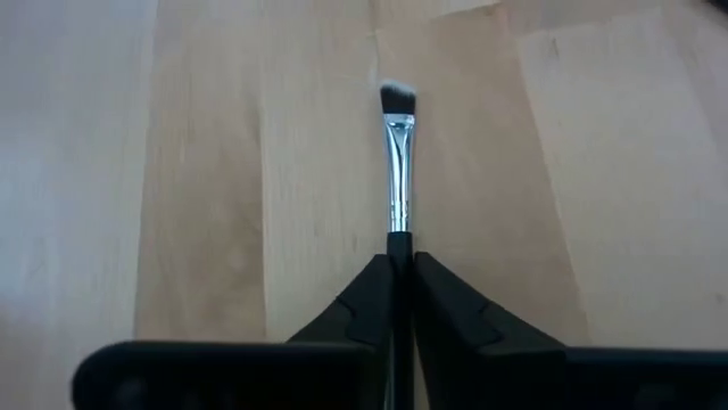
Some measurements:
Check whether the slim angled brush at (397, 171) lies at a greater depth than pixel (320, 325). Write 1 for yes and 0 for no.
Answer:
1
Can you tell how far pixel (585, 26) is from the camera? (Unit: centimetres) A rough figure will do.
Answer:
It's about 13 cm away.
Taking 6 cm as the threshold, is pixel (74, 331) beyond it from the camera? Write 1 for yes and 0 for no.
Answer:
1
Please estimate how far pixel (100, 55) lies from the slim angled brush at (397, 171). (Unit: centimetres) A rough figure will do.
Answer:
I'd say 15 cm.
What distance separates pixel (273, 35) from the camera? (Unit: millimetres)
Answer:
Depth: 152 mm.
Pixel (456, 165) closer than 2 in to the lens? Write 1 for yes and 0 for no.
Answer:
0
